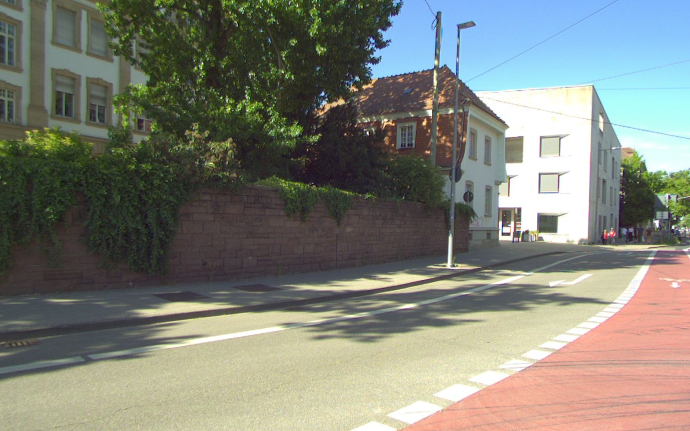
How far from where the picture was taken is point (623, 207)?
7428cm

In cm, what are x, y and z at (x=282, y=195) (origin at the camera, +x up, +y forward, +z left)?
(53, 1374, 173)

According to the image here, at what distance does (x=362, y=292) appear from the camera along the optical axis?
11989 millimetres

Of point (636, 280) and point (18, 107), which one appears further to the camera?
point (18, 107)

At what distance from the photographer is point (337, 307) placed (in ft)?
32.3

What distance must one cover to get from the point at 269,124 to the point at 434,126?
11.9m

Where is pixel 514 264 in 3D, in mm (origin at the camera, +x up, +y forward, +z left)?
(-1975, 21077, -6972)

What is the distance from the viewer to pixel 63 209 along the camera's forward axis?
9.32m

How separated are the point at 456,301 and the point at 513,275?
20.3ft

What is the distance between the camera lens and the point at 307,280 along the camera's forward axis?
1275cm

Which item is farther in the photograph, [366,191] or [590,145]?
[590,145]

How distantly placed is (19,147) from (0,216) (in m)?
1.48

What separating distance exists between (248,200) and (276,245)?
1571 mm

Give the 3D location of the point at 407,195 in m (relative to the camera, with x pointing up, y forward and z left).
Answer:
(0.82, 21.73, -2.69)

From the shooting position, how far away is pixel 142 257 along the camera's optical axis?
1039 cm

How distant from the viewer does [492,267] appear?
63.4 feet

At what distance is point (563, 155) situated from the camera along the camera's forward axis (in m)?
46.7

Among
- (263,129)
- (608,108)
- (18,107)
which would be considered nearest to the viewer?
(263,129)

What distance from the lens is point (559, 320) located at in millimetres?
8657

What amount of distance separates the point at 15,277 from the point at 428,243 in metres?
16.9

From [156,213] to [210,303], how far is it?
2.60m

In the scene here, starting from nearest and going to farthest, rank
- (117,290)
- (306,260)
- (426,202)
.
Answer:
(117,290)
(306,260)
(426,202)

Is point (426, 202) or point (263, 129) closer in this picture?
point (263, 129)
